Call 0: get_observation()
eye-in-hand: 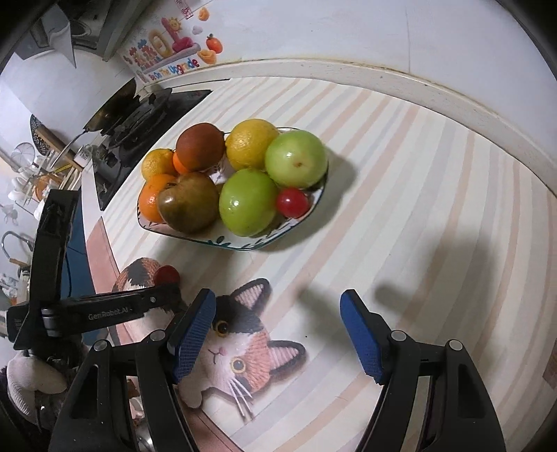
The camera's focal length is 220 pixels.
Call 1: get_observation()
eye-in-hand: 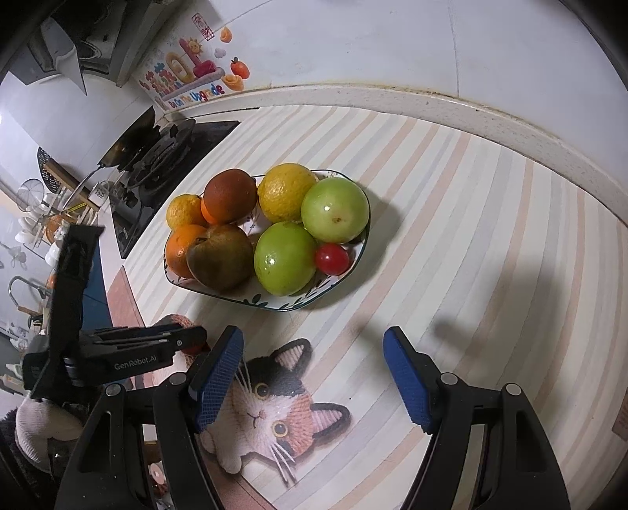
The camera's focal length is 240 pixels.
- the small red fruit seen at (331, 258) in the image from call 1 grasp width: 3 centimetres
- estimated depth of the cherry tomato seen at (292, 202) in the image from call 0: 17 centimetres
